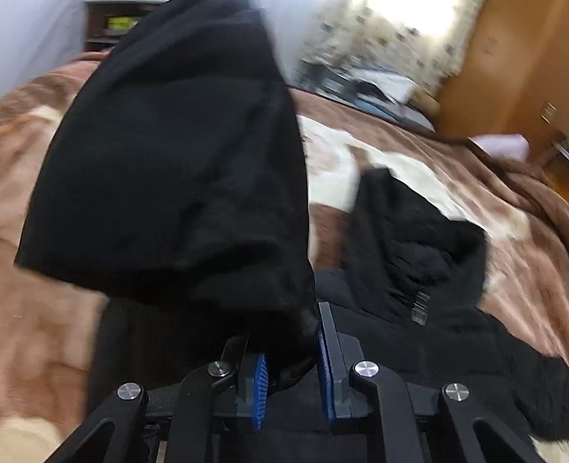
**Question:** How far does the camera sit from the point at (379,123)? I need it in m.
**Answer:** 0.982

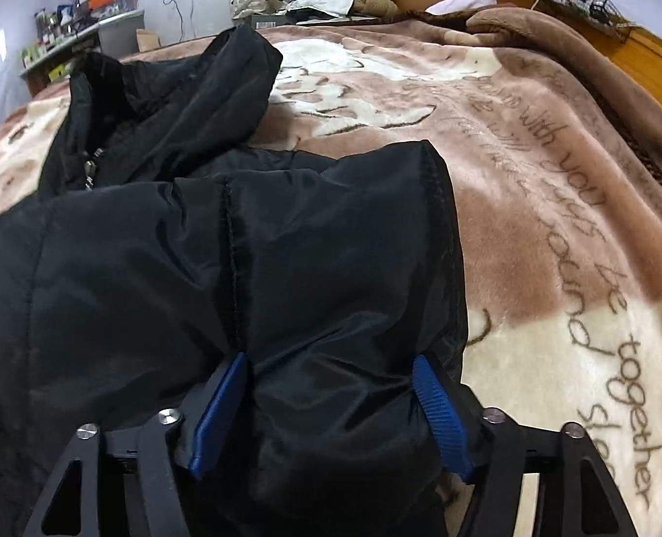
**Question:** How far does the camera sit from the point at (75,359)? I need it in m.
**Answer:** 0.089

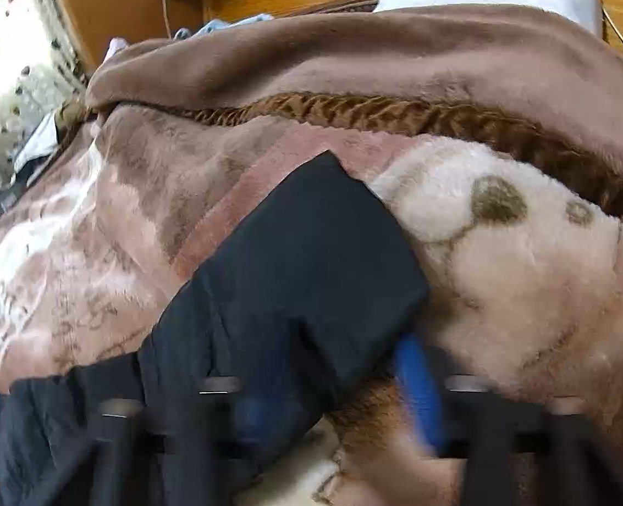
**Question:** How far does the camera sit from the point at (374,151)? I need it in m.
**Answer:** 0.197

